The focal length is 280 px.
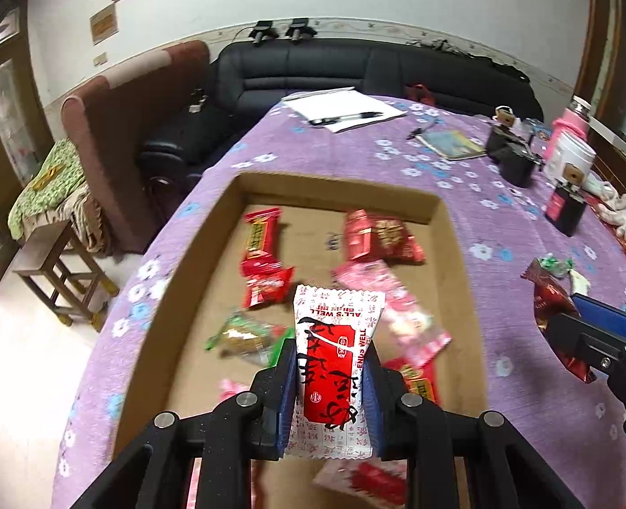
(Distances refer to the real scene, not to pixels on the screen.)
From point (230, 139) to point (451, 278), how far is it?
1.266 m

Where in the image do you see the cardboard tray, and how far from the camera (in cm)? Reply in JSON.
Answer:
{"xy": [451, 272], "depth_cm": 19.6}

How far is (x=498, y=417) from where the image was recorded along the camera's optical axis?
0.056 m

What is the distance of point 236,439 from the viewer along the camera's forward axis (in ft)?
0.187

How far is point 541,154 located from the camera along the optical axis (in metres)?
0.335

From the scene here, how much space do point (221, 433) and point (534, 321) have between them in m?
0.260

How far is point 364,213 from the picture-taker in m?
0.225

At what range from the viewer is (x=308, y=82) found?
1.171 m

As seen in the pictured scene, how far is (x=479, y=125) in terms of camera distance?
1.559ft

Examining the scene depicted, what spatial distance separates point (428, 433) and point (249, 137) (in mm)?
433

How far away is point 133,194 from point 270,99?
0.804m

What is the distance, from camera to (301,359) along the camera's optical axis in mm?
103

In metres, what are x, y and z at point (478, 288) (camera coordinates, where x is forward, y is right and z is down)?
(0.211, 0.146, 0.028)

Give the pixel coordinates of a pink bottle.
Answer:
(568, 132)

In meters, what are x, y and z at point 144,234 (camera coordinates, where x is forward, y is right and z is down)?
(1.216, -0.863, -0.117)

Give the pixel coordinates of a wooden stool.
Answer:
(62, 271)

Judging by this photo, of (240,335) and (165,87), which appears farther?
(165,87)

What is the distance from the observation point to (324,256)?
0.759 ft

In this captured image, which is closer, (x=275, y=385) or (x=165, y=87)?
(x=275, y=385)

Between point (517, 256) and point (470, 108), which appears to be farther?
point (470, 108)
